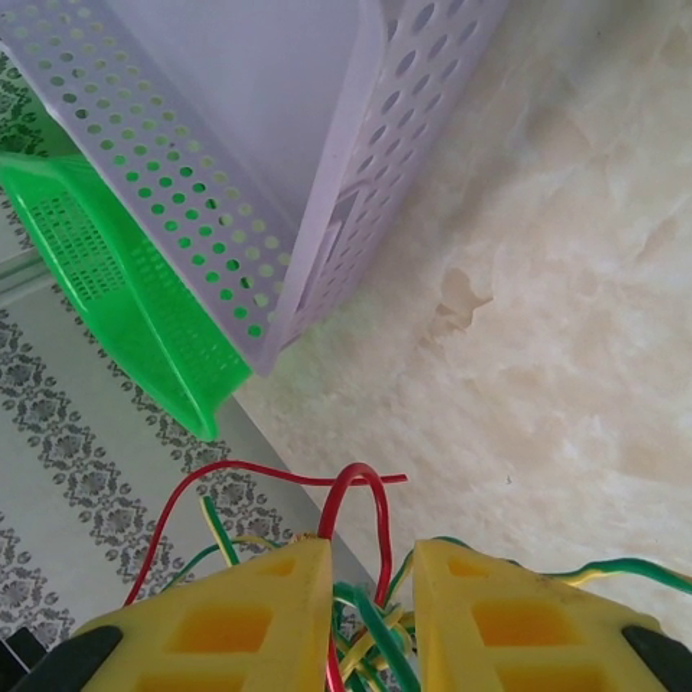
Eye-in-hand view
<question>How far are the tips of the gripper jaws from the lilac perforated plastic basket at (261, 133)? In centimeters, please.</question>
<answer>About 31.2 centimeters straight-line.</answer>
